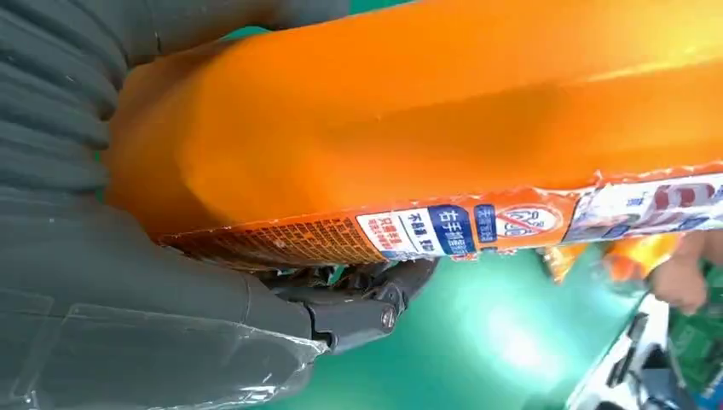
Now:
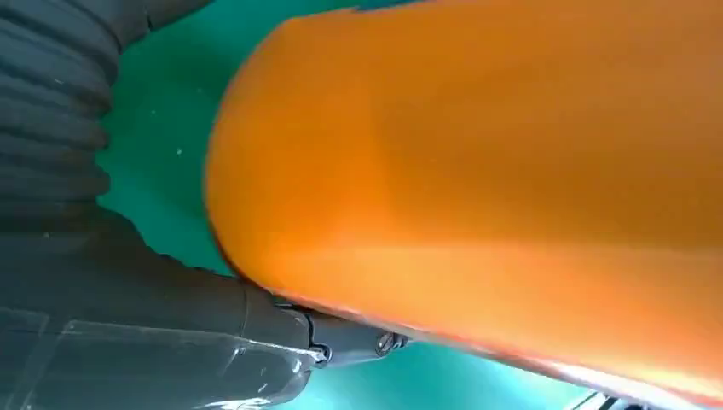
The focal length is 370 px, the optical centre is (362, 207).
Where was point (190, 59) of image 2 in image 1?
out of view
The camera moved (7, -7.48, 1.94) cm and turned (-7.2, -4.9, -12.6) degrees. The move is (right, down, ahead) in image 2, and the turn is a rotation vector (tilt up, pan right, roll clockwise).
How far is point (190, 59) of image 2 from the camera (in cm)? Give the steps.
Match in image 1: out of view, so can't triangulate
Depth by eye ≈ 15.1 cm
